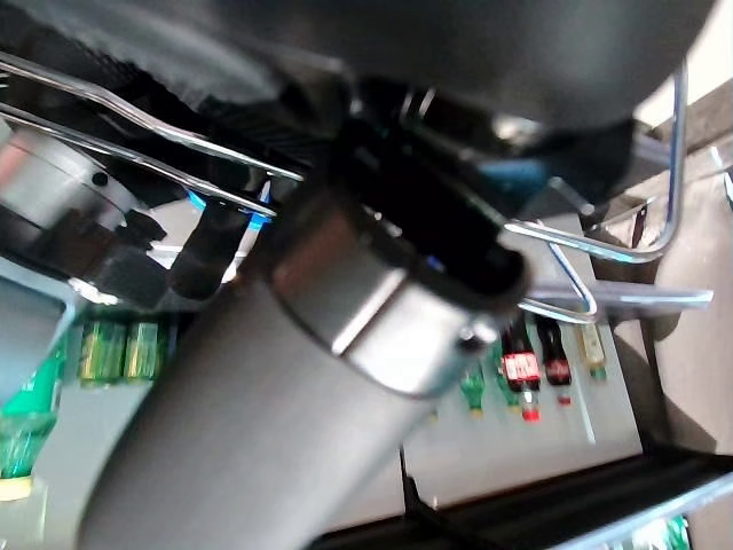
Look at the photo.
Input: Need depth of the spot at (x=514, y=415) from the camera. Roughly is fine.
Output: The depth is 33 in.
